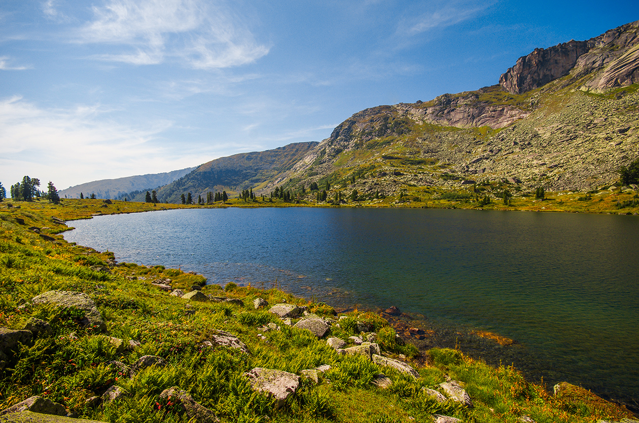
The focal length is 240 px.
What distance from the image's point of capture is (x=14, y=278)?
1261 cm

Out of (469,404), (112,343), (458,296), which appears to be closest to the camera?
(112,343)

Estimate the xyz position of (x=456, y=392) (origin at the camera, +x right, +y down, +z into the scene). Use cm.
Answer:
(756, 1004, 1339)

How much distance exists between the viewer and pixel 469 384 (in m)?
15.3

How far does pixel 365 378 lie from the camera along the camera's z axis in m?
11.8

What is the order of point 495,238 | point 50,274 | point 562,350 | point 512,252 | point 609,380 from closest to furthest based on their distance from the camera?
1. point 50,274
2. point 609,380
3. point 562,350
4. point 512,252
5. point 495,238

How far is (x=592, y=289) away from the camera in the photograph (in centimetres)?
3641

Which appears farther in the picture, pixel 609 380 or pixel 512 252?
pixel 512 252

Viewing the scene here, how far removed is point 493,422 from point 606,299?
3757 cm

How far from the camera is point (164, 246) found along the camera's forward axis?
66.0m

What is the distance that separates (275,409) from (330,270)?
37937mm

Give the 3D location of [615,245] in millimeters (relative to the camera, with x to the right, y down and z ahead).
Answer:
(76597, 8795, 62656)

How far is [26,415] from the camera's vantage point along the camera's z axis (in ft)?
18.5

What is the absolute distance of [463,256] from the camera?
181ft

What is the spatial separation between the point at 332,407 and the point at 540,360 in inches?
896

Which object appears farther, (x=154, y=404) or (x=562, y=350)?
(x=562, y=350)

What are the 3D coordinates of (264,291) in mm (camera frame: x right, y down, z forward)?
(-7530, 10896, 33125)

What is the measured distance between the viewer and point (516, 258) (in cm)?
5369

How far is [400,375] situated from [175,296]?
2018 cm

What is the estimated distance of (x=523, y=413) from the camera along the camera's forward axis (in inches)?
506

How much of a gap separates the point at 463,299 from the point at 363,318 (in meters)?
17.5

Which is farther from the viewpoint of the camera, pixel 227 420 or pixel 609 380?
pixel 609 380

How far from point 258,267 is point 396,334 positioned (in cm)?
3211
